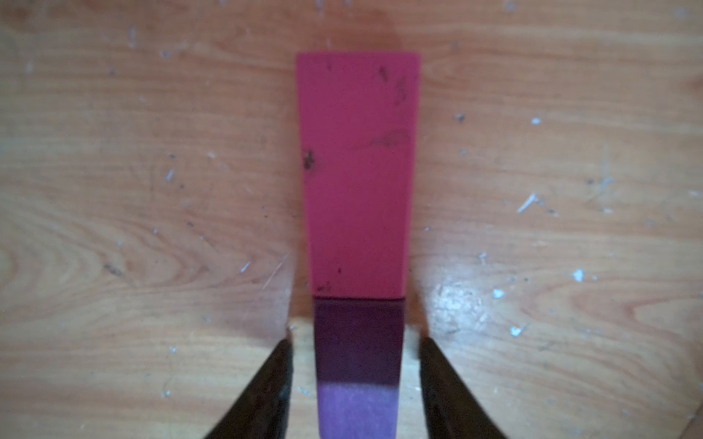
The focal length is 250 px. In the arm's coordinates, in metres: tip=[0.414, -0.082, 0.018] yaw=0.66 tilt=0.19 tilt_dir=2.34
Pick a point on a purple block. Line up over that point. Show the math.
Purple block: at (357, 364)
Spot straight below the gripper: (356, 351)
Offset right in the image ≈ 0.000 m
Offset up in the image ≈ 0.009 m, after correcting for the viewing angle (in raw pixels, the point is below the landing spot)
Image right, in the arm's axes = (cos(yaw), sin(yaw)) = (cos(0.66), sin(0.66)) = (0.790, 0.613)
Image up, in the arm's axes = (-sin(yaw), cos(yaw)) = (-0.613, 0.790)
Move = offset right · image right + offset up · image up = 0.000 · (0.790, 0.613) + 0.009 · (-0.613, 0.790) = (-0.006, 0.007) m
New position = tip + move = (0.414, -0.082) + (-0.006, 0.007) = (0.408, -0.075) m
Length of the move = √((-0.006)² + 0.007²) = 0.009 m
Lined up to begin with (within 0.02 m)? 0.009 < 0.02, so yes
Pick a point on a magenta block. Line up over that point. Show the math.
Magenta block: at (357, 171)
Spot straight below the gripper: (356, 351)
Offset right in the image ≈ 0.001 m
Offset up in the image ≈ 0.068 m
Image right, in the arm's axes = (cos(yaw), sin(yaw)) = (cos(0.66), sin(0.66)) = (0.790, 0.613)
Image up, in the arm's axes = (-sin(yaw), cos(yaw)) = (-0.613, 0.790)
Move = offset right · image right + offset up · image up = 0.001 · (0.790, 0.613) + 0.068 · (-0.613, 0.790) = (-0.041, 0.054) m
New position = tip + move = (0.414, -0.082) + (-0.041, 0.054) = (0.373, -0.028) m
Length of the move = √((-0.041)² + 0.054²) = 0.068 m
Lined up to begin with (within 0.02 m)? 0.068 ≥ 0.02, so no
